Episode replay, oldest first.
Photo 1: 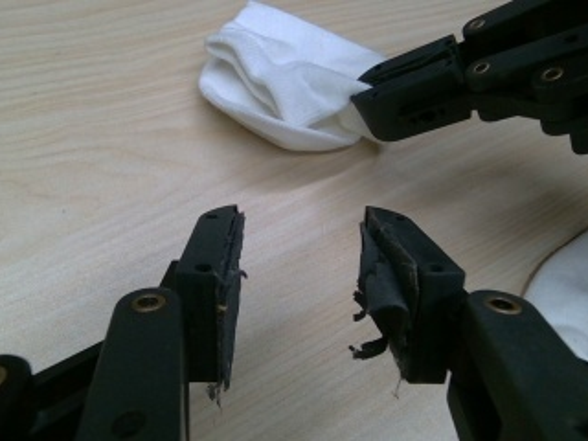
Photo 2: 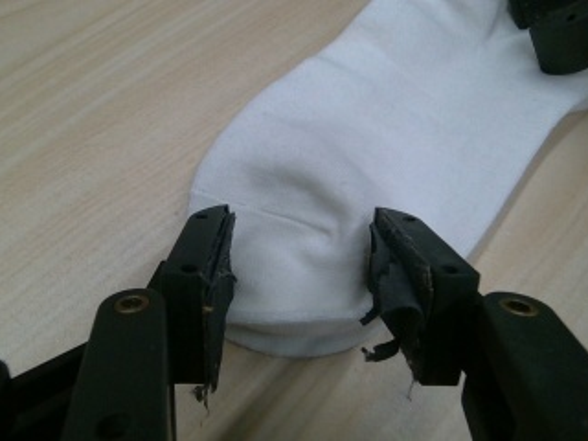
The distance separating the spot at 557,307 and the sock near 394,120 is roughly 79 millimetres.
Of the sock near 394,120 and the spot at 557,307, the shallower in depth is the spot at 557,307.
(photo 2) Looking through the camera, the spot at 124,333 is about 61 millimetres away.
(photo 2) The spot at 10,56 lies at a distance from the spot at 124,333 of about 134 millimetres.
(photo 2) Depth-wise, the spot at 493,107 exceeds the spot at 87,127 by 27 millimetres.
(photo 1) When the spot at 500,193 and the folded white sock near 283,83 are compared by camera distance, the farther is the spot at 500,193.
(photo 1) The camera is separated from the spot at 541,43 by 125 millimetres.
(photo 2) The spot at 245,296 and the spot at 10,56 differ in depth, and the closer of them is the spot at 245,296.
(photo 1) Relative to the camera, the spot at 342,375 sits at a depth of 132 millimetres.
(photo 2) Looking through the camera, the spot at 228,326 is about 91 millimetres away.
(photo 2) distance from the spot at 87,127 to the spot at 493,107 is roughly 147 millimetres
